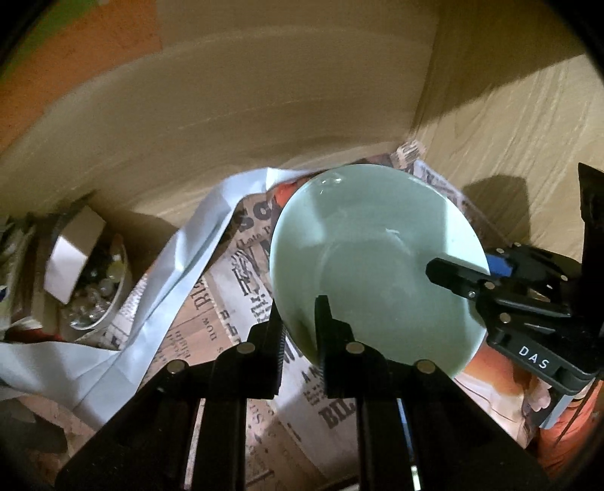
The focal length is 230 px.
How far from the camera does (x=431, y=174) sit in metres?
0.303

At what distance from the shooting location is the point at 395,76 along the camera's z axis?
219mm

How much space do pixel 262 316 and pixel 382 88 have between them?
29.3cm

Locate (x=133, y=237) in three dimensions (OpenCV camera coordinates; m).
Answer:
(-0.193, -0.007, 0.215)

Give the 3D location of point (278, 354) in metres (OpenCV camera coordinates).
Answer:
(-0.008, 0.040, 0.077)

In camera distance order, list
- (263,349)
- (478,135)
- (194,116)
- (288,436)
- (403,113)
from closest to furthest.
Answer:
(263,349)
(288,436)
(194,116)
(478,135)
(403,113)

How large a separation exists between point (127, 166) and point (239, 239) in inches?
5.67

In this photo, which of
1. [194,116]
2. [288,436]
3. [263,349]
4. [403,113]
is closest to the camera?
[263,349]

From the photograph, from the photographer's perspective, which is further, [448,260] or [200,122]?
[200,122]

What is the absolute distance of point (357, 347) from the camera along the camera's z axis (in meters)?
0.076

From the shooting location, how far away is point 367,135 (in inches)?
11.25

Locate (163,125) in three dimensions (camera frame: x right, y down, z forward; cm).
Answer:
(-12.2, -10.4, 15.9)

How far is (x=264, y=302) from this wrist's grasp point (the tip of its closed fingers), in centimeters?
8.4

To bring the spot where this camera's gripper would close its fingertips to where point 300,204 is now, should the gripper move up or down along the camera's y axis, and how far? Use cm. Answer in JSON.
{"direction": "up", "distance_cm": 5.8}

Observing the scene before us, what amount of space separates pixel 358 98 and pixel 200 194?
0.215m

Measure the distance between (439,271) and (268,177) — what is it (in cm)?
20.6

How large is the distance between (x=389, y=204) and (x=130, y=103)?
0.227 meters

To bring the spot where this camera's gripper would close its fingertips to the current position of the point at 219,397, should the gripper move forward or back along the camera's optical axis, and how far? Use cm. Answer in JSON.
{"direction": "back", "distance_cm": 7.8}

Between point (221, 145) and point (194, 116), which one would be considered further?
point (221, 145)

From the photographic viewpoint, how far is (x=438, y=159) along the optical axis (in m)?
0.281

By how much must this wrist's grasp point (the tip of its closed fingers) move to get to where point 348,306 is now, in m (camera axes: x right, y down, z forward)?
(0.032, 0.007, 0.018)

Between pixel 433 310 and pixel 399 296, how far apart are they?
0.094 ft

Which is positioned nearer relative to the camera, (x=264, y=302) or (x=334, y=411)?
(x=334, y=411)

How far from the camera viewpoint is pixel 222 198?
0.793ft

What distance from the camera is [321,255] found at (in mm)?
158

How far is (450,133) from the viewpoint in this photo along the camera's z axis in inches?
9.54

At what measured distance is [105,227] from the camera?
18.1 centimetres
